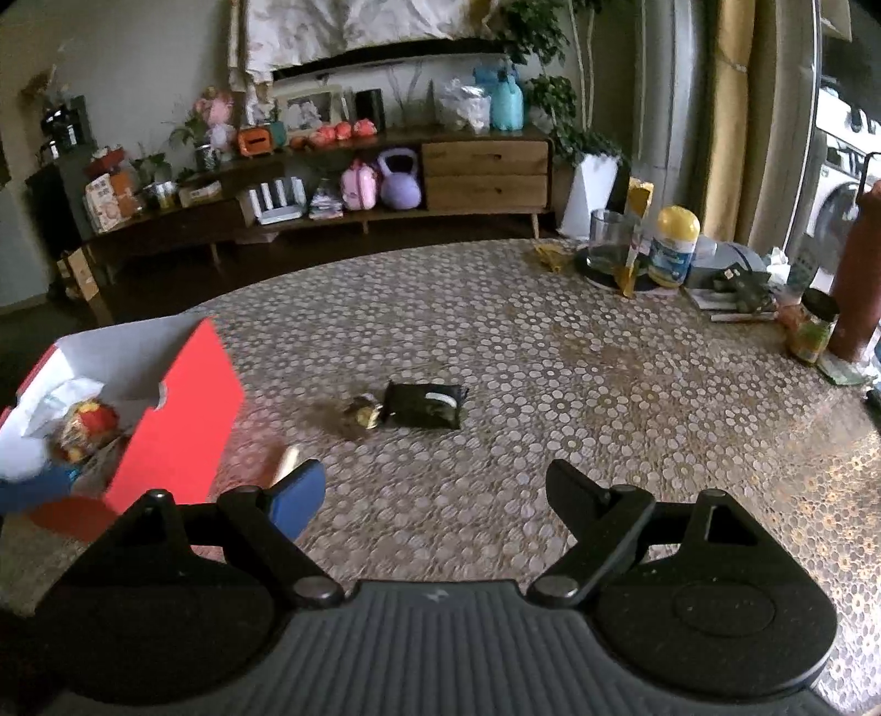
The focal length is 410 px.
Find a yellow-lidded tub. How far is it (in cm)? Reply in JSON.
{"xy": [674, 247], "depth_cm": 46.4}
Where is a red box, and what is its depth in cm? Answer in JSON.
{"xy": [182, 419], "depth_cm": 29.9}
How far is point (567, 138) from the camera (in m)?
1.38
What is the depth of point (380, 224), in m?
1.90
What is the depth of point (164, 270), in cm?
188.6
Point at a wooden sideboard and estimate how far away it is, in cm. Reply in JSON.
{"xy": [485, 171], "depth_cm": 149.3}
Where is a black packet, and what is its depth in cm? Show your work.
Location: (424, 403)
Endpoints: (383, 403), (462, 407)
Apparent span = √((462 − 383)² + (407 − 403)²) = 79 px
Real span ≈ 7.1 cm
Depth = focal length × real span ÷ apparent span = 410 × 7.1 ÷ 79 = 36.8 cm
